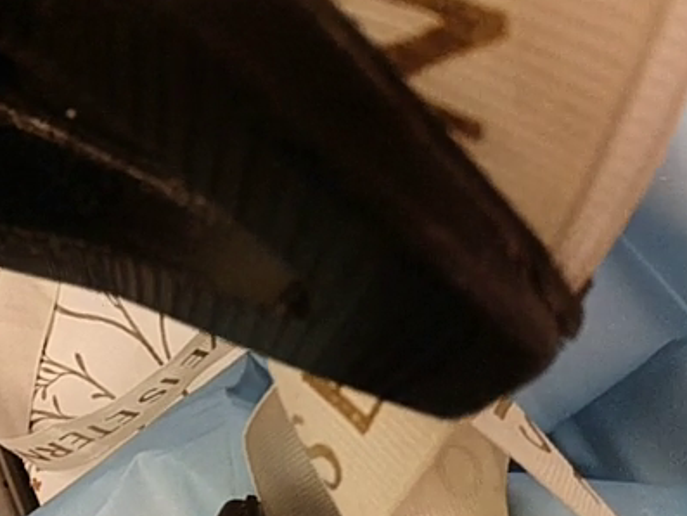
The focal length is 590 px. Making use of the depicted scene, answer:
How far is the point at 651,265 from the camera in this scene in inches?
5.06

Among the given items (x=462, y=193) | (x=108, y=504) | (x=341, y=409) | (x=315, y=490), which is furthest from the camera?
(x=108, y=504)

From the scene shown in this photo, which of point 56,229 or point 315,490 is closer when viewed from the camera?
point 56,229

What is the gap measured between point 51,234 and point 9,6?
26 mm

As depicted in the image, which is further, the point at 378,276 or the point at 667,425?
the point at 667,425

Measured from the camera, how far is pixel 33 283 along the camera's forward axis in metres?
0.19

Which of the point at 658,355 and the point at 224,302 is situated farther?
the point at 658,355

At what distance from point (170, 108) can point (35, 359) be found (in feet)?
0.61

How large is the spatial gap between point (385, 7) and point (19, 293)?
0.20m

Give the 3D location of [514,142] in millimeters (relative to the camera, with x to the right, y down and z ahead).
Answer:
(10, -6, 32)

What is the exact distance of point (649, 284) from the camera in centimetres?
12.7

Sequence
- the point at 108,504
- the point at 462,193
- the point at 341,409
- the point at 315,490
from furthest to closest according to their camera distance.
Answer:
the point at 108,504 → the point at 315,490 → the point at 341,409 → the point at 462,193

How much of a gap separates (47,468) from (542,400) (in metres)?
0.15

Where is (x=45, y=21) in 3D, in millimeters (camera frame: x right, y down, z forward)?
(-15, -12, 25)

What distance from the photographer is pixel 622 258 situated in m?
0.13

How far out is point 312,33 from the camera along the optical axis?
1.07 inches

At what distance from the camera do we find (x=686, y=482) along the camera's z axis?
115mm

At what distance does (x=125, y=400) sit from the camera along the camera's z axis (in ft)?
0.59

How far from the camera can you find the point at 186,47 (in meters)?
0.03

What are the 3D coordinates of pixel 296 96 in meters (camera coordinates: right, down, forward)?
(-0.002, -0.008, 0.027)

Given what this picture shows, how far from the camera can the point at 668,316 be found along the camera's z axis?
125 millimetres

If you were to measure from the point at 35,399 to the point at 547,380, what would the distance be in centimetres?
16.0
